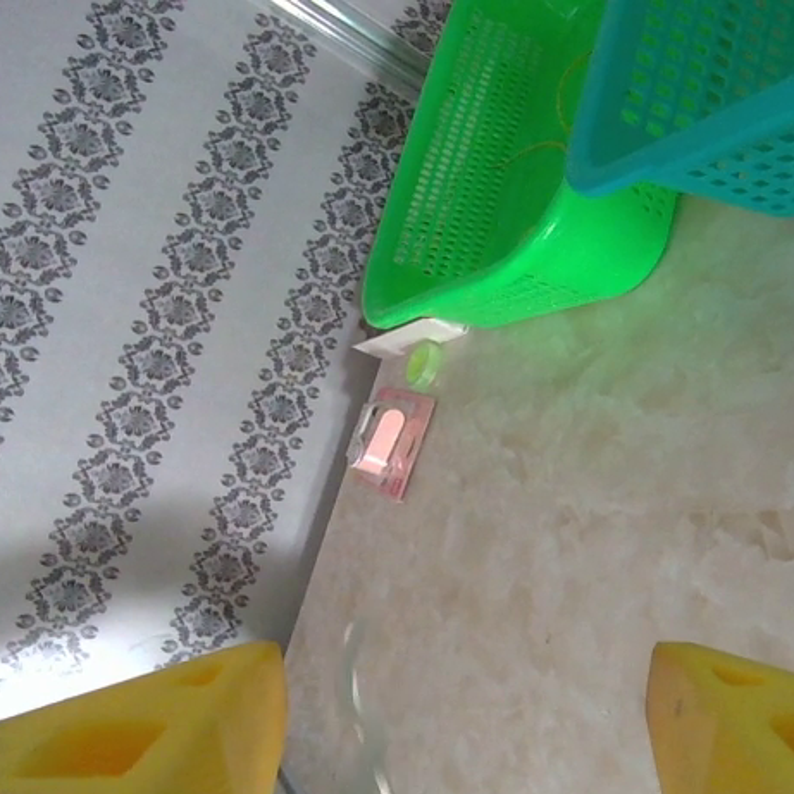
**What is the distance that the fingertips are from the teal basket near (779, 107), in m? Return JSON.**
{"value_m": 0.199}

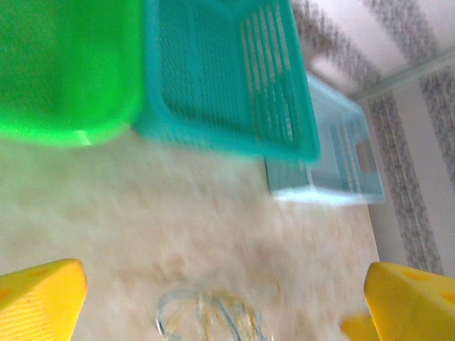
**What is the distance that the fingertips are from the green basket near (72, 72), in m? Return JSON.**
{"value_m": 0.275}

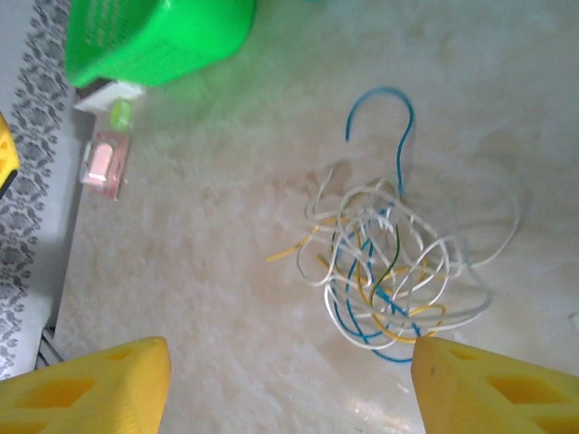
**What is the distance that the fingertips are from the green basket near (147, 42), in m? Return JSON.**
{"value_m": 0.281}

